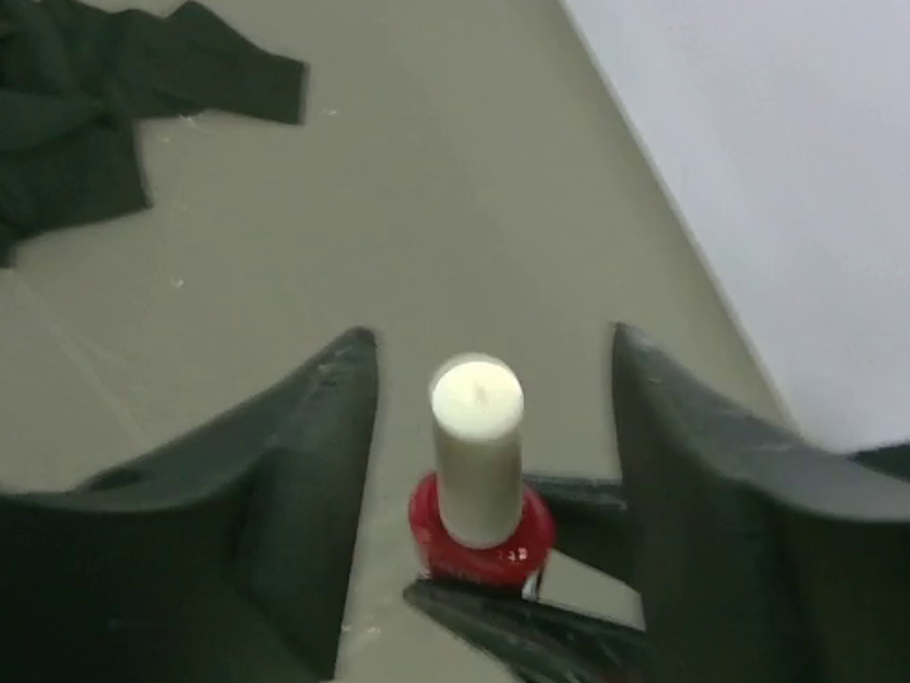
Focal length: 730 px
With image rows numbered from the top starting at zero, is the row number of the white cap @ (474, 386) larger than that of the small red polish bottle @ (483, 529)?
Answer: No
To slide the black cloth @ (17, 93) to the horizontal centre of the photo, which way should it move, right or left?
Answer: Right
